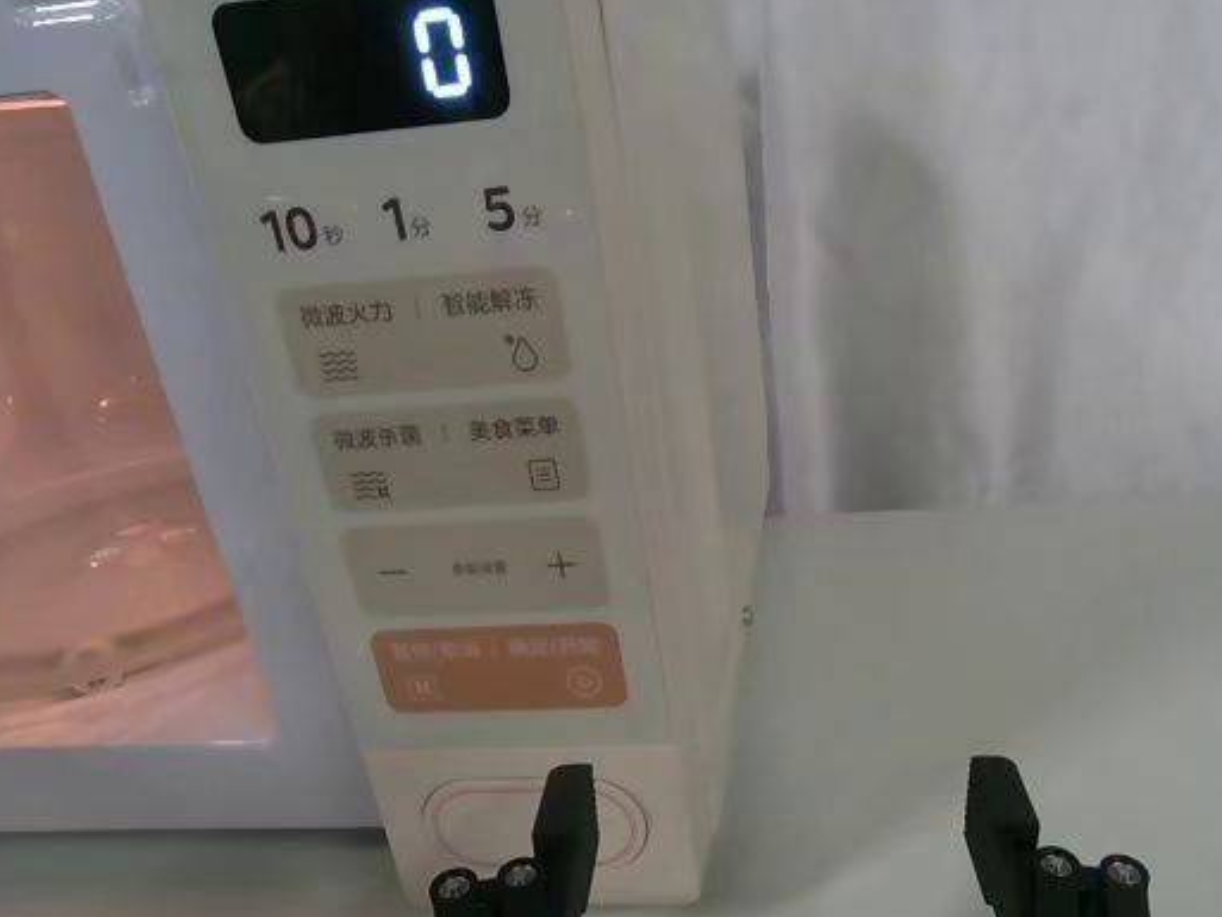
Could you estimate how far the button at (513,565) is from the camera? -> 207 mm
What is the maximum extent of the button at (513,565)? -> 57 mm
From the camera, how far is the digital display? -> 167 mm
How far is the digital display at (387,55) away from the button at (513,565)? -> 104 mm
